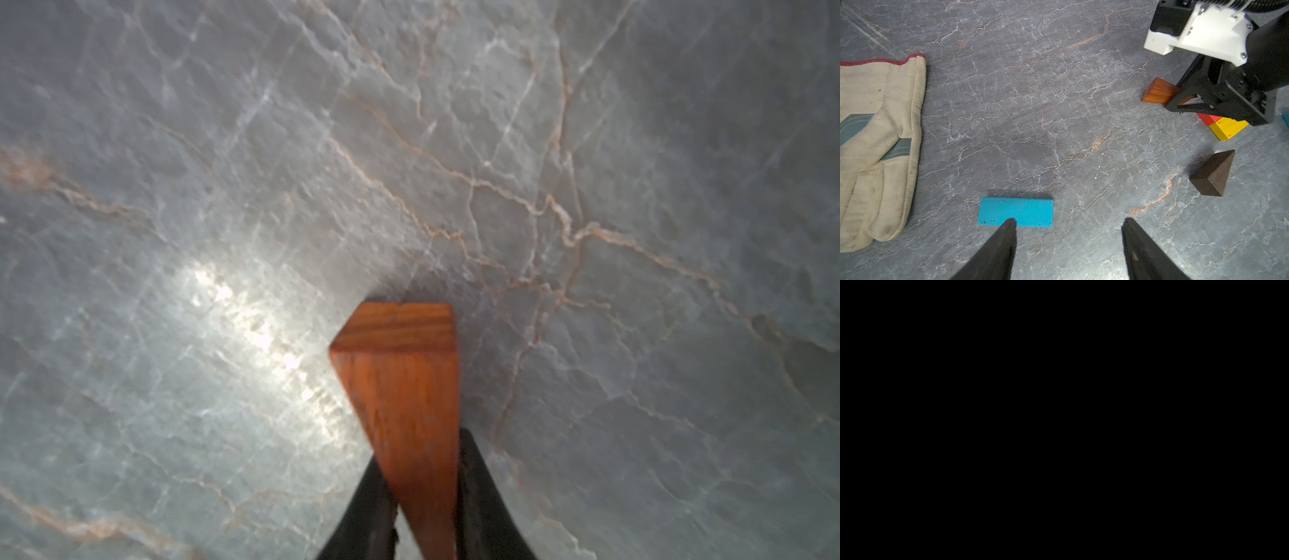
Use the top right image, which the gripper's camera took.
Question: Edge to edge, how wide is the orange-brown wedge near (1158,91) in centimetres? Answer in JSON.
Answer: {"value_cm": 3.8}

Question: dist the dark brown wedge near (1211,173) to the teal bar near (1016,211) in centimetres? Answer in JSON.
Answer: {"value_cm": 25.0}

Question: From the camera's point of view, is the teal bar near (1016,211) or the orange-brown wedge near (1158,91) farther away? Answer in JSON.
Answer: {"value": "orange-brown wedge"}

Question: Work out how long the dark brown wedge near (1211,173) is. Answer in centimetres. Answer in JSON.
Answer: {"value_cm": 6.2}

